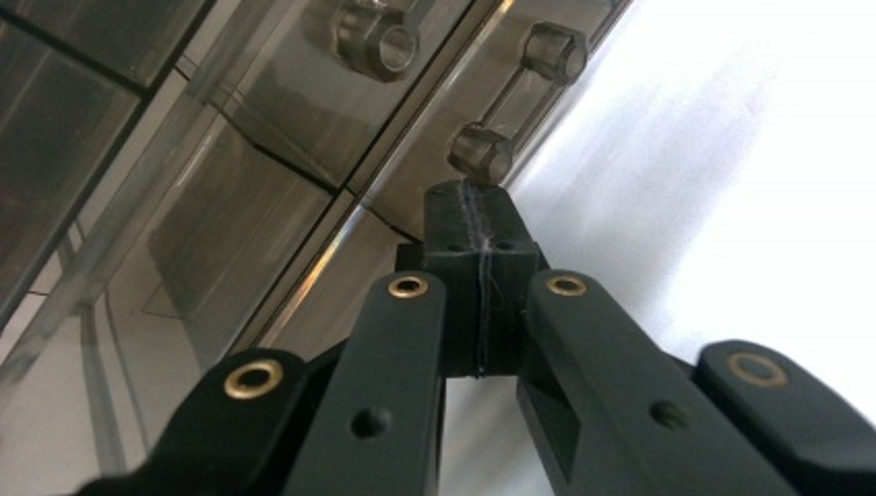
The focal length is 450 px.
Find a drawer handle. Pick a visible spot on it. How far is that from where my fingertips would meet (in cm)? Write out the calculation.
Where the fingertips would meet: at (458, 228), depth ≈ 10.8 cm
Drawer handle: at (486, 156), depth ≈ 9.2 cm
Ahead = object depth − fingertip depth = 9.2 − 10.8 = -1.6 cm
Right of the fingertips ≈ 0.5 cm
Down from the fingertips ≈ -1.4 cm
Distance = √(ahead² + right² + down²) = √((-1.6)² + 0.5² + (-1.4)²) = 2.2 cm
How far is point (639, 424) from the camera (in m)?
0.049
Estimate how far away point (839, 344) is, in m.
0.069
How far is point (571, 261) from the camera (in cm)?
9.5
